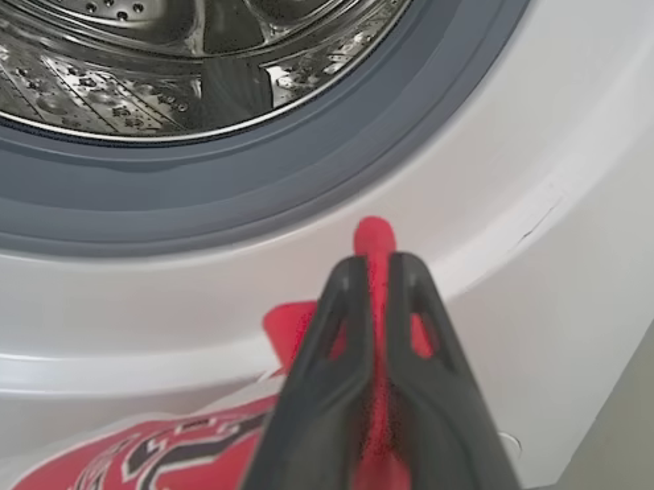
What's the distance from my viewpoint to the spot at 233,317? Answer: 0.320 m.
I'm trying to figure out if the spot at 648,411 or the spot at 74,281 is closer to the camera. Which? Answer: The spot at 74,281.
Estimate how far the spot at 74,281 lies from the spot at 143,292 in the physical scene. Answer: 0.029 m.
